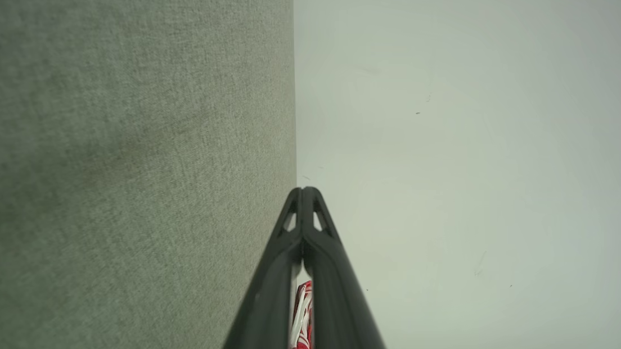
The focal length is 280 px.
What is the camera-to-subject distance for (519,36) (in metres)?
0.335

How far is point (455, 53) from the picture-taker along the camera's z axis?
0.358 meters

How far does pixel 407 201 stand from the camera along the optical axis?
17.35 inches

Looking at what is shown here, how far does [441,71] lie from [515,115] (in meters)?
0.114

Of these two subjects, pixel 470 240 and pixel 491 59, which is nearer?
pixel 491 59

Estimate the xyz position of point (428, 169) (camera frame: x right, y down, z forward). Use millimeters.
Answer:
(171, -7, 408)

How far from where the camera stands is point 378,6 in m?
0.358

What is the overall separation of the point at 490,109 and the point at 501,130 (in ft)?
0.109

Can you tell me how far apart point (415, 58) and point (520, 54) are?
0.125 meters

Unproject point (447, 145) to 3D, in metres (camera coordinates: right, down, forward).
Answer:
(0.190, -0.041, 0.388)

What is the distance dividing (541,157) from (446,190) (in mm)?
129

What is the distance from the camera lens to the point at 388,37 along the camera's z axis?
0.367 m

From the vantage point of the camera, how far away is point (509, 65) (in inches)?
13.73

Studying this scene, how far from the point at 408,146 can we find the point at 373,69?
0.394ft

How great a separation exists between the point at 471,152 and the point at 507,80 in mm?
102

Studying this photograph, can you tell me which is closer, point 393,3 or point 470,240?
point 393,3

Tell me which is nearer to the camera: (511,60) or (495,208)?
(511,60)

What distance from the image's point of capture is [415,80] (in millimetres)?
373

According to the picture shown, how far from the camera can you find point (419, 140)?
39.5 centimetres

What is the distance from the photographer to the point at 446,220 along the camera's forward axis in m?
0.436

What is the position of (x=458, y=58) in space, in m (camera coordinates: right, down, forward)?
(0.193, -0.152, 0.360)
